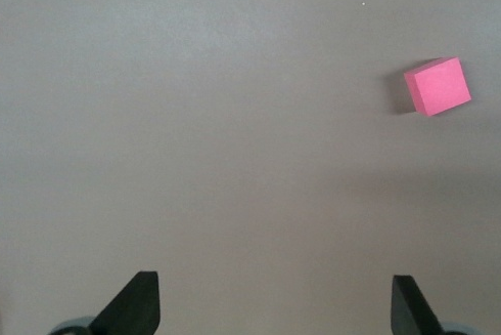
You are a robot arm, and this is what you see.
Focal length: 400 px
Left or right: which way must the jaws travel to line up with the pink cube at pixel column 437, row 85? For the pink cube at pixel column 437, row 85, it's right.
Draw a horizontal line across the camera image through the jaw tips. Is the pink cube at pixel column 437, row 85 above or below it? The pink cube at pixel column 437, row 85 appears above the jaw tips in the camera image.
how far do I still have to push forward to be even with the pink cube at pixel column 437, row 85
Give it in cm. 35.8 centimeters ahead.
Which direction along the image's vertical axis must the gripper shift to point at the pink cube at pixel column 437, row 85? The gripper should go up.
